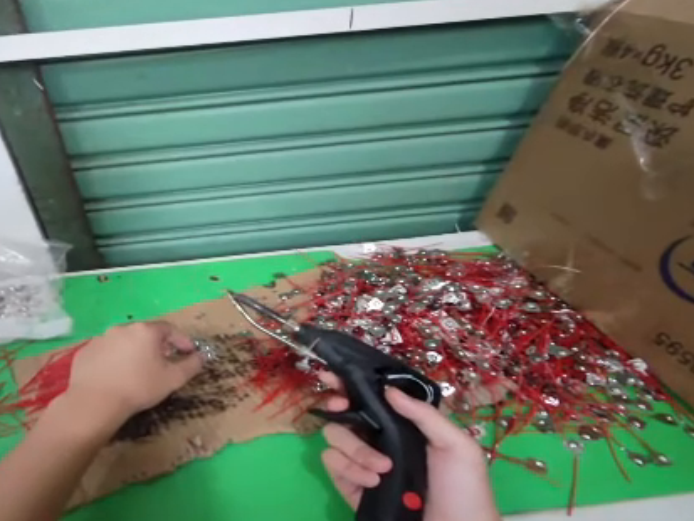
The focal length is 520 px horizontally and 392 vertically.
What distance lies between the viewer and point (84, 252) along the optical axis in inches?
22.83

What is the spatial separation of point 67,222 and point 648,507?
0.59 meters

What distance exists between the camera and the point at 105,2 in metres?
0.39

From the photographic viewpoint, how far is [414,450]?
0.40 metres

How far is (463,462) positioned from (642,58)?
1.455 ft

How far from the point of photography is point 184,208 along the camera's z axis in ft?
2.04

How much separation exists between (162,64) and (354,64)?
0.19m

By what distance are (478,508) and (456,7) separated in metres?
0.50

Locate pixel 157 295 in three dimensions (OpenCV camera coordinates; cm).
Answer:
(-21.4, 5.4, 57.4)

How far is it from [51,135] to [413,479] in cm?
47.8

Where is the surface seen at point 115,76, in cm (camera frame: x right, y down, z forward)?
(-21.0, -23.0, 44.2)

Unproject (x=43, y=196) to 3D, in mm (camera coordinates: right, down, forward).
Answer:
(-322, -93, 500)

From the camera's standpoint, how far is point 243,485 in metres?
0.40

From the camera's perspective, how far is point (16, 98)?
40.8cm

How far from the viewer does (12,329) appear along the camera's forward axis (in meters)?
0.47

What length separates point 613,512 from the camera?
457mm

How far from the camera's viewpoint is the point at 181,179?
576mm
